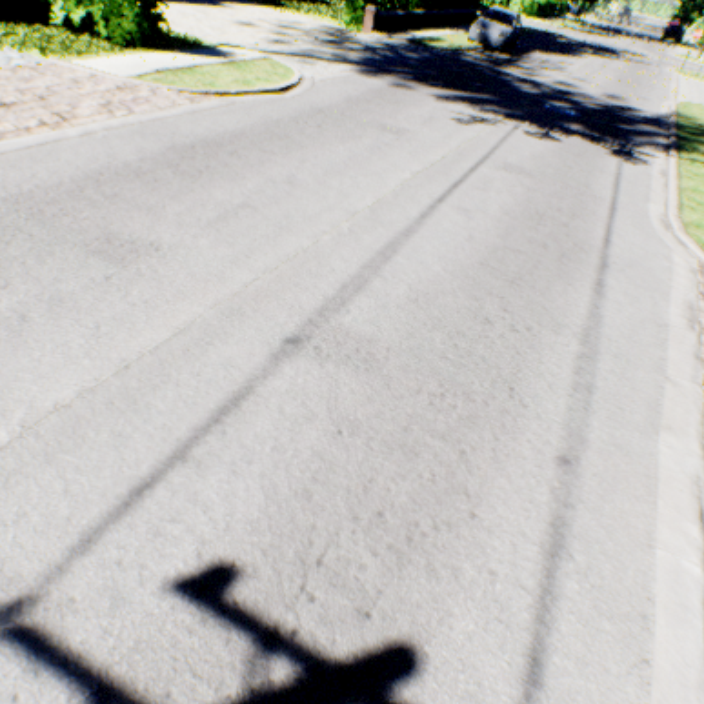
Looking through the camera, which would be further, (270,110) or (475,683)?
(270,110)

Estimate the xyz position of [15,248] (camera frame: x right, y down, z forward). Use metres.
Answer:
(-3.50, -1.08, 6.06)

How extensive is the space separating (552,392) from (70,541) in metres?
4.35

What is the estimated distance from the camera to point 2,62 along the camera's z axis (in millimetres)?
11391

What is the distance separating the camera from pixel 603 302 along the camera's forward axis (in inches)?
298

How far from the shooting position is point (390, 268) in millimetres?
7264

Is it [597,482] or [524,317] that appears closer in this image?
[597,482]

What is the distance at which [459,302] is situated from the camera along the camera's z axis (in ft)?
22.5

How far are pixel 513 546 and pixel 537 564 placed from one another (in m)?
0.19

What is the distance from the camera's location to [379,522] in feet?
13.3

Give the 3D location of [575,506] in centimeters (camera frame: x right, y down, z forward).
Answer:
(174, 120, 453)

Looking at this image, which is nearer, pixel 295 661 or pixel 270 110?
pixel 295 661

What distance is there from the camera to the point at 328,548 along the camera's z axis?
382cm

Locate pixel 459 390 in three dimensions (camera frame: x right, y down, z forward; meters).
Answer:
(1.01, 0.36, 5.49)

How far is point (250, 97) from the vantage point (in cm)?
1263

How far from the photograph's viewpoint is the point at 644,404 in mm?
5841

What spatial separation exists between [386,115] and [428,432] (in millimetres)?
10700

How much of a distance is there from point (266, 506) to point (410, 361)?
90.3 inches

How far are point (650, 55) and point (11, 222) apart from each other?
49896 mm

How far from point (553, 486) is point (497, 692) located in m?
1.82

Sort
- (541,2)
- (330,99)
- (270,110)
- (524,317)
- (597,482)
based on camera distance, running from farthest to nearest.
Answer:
(541,2)
(330,99)
(270,110)
(524,317)
(597,482)

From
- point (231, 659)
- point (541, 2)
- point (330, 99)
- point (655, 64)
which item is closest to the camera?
point (231, 659)

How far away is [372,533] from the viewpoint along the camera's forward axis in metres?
3.98
